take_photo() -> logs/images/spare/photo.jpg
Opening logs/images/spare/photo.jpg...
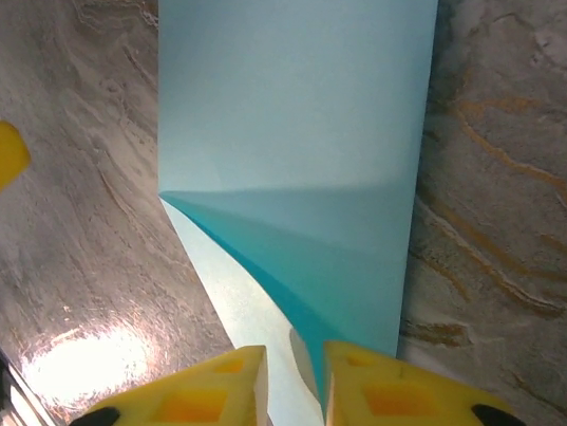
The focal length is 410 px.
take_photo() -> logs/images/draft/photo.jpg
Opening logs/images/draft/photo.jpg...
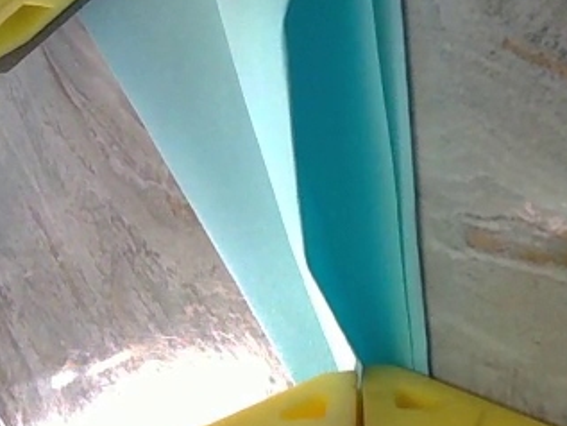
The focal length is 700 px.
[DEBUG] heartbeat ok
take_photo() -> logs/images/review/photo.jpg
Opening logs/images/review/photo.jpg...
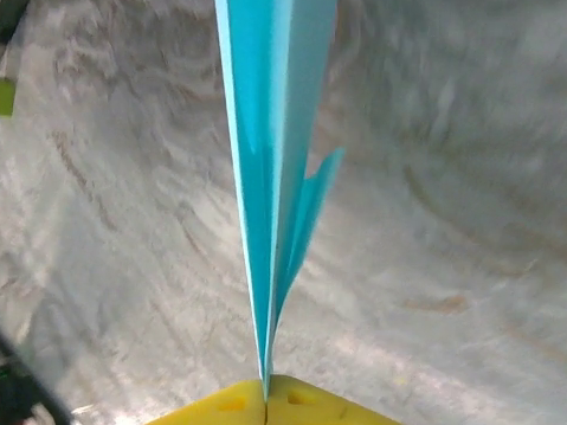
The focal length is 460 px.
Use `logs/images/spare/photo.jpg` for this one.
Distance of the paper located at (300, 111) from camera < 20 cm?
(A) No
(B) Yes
B
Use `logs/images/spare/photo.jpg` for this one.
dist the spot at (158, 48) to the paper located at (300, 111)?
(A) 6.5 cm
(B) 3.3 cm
A
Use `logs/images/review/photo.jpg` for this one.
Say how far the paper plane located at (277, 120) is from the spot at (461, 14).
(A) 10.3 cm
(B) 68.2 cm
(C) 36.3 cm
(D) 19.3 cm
A
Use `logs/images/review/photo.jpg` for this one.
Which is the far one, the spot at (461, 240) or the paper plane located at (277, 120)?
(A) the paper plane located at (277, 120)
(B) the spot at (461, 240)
B
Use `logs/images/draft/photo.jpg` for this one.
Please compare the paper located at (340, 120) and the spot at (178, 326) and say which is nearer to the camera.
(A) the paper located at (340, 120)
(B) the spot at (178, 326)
A
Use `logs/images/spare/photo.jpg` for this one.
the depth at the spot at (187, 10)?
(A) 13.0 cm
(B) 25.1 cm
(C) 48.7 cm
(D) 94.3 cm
A
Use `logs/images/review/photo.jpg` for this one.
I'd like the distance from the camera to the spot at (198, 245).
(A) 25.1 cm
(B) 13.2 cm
A
